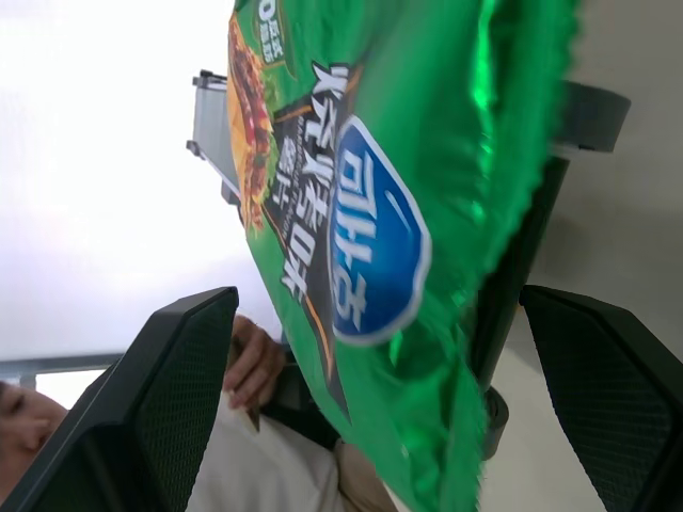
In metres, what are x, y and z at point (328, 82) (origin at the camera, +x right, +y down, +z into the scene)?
(-0.004, -0.050, 0.117)

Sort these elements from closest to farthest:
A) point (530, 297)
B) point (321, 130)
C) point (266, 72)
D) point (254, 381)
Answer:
point (530, 297) < point (321, 130) < point (266, 72) < point (254, 381)

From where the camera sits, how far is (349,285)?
8.9 centimetres

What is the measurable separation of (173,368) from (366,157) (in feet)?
0.16

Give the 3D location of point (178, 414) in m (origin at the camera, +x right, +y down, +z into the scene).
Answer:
(-0.027, 0.026, 0.070)

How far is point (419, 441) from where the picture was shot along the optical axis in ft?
0.26

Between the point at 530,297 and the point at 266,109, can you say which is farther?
the point at 266,109

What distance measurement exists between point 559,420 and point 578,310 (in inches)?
0.96

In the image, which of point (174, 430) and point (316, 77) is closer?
point (174, 430)

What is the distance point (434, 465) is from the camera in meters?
0.08

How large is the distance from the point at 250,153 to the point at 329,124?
0.08 m

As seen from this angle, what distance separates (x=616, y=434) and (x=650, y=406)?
1.0cm

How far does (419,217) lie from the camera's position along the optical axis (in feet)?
0.23

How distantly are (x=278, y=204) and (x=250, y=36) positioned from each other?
7.1cm

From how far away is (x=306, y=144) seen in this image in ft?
0.45

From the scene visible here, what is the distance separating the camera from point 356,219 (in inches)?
3.28

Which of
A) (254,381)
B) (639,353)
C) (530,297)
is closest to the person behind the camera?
(639,353)

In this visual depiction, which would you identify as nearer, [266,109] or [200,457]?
[200,457]

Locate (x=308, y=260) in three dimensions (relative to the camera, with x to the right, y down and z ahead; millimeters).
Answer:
(-11, 0, 140)

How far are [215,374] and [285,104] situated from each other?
100 mm

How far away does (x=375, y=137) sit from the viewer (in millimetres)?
77

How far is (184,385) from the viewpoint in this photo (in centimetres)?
7.2

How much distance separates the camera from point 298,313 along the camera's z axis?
0.502ft
